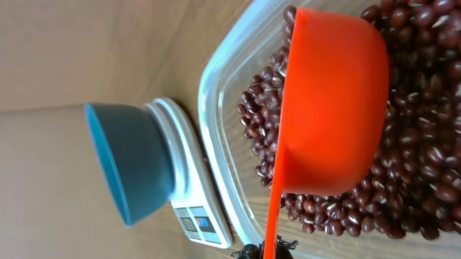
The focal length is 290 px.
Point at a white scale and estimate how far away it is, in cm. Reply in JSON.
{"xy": [198, 210], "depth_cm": 38.2}
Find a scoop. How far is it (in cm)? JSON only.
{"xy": [336, 80], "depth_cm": 9.1}
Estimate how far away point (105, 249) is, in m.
1.02
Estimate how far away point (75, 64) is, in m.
0.69
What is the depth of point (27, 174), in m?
0.90
